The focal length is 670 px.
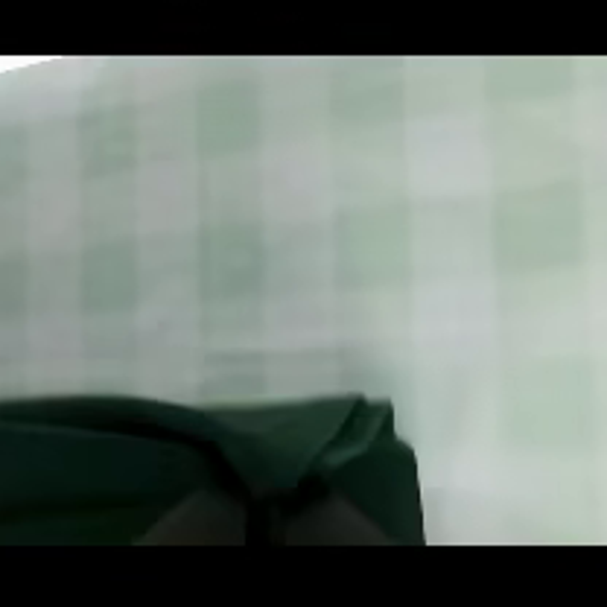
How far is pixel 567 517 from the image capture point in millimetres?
314

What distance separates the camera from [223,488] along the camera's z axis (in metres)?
0.16

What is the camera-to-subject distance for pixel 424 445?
335mm

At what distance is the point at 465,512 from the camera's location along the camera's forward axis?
327mm

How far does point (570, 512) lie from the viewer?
0.31 m

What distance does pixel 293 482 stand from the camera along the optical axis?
0.535 feet

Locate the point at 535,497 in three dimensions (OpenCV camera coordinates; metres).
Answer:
(0.108, 0.091, 0.319)

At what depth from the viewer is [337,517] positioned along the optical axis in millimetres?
142

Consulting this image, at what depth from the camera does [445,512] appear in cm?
32.9

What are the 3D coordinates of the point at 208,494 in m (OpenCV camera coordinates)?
(-0.022, 0.045, 0.153)

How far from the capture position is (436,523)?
0.33m
